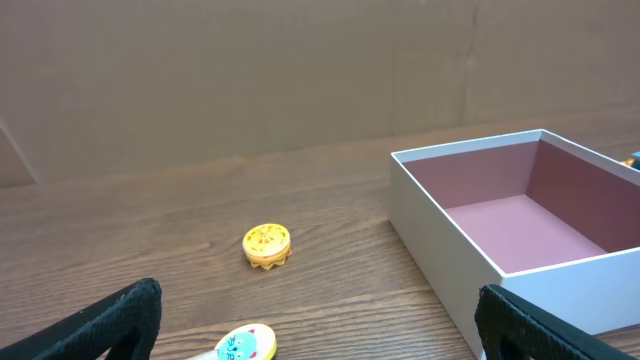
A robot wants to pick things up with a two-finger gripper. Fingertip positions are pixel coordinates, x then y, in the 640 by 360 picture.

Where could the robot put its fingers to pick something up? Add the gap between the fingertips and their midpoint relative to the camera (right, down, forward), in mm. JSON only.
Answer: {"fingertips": [[236, 260], [300, 244]], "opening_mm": 70, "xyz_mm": [-57, 78, 357]}

